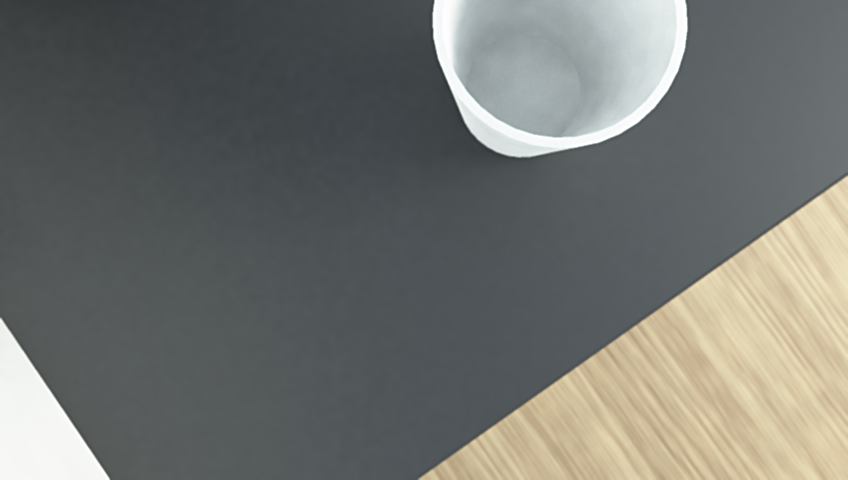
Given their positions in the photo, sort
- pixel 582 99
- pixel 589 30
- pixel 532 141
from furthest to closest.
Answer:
pixel 582 99 → pixel 589 30 → pixel 532 141

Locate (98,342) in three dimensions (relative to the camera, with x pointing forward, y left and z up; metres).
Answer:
(0.371, 0.142, -0.045)

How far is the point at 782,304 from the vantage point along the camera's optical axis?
3.432 feet

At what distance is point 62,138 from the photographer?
37.5 centimetres

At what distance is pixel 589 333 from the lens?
37.0 centimetres

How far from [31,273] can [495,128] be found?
0.742 ft

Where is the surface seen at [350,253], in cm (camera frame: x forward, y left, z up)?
(37.2, 3.2, -0.6)

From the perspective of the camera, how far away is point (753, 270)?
1048 millimetres

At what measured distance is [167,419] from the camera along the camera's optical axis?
369 mm

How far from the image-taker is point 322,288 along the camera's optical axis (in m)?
0.372

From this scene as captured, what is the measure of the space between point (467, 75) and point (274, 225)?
10.7 cm

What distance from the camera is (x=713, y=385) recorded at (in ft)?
3.418

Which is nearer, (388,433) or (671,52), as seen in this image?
(671,52)

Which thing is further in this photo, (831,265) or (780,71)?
(831,265)

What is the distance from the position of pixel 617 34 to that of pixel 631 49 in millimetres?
13

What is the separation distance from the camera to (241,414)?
1.211 ft
